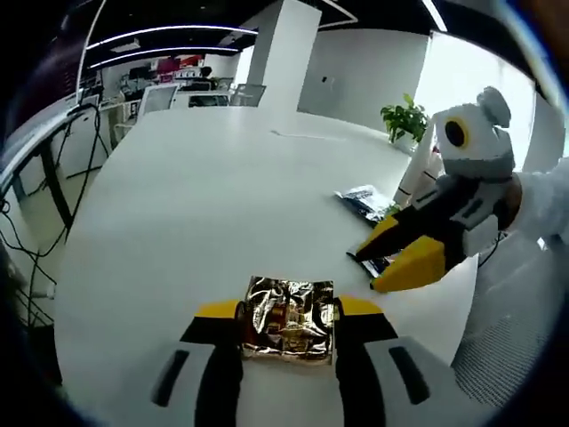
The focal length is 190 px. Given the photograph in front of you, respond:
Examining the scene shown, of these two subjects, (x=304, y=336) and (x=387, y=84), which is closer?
(x=304, y=336)

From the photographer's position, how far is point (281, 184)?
271 mm

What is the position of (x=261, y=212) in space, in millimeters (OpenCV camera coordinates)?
(-30, -2, 213)

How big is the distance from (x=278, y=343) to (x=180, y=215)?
0.161 meters

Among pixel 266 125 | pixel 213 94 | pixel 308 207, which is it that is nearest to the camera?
pixel 308 207

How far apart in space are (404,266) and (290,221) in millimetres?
136

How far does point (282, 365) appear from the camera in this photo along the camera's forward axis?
91 mm

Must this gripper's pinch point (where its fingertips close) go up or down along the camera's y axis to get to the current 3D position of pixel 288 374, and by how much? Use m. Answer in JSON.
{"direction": "down", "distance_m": 0.053}

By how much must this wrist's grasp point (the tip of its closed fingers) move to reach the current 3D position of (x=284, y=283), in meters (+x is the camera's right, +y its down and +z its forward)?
(0.000, -0.002, 0.002)

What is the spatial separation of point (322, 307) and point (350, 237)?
0.383ft

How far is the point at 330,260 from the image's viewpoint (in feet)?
0.574

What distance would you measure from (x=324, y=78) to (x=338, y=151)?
3.299 meters

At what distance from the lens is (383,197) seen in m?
0.313

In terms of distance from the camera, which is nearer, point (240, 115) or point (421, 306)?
point (421, 306)

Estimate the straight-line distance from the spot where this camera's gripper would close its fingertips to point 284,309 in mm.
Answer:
18

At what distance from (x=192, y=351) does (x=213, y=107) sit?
1.009 m

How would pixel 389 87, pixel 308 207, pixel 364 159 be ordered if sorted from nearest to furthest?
pixel 308 207 < pixel 364 159 < pixel 389 87

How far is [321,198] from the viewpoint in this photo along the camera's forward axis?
26.3 cm

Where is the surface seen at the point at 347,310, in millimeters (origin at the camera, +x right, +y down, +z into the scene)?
(32, 52, 88)

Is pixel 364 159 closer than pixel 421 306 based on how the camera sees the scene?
No

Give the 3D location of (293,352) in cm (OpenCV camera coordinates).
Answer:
(0.3, 8.0, 8.7)

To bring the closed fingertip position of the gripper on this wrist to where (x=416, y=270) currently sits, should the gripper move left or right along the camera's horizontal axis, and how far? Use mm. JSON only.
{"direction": "right", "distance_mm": 78}

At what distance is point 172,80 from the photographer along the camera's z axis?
2899mm

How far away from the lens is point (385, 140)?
3.507ft

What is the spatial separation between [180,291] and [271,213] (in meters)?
0.131

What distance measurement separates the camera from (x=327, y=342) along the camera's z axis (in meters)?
0.088

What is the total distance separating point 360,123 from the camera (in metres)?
2.544
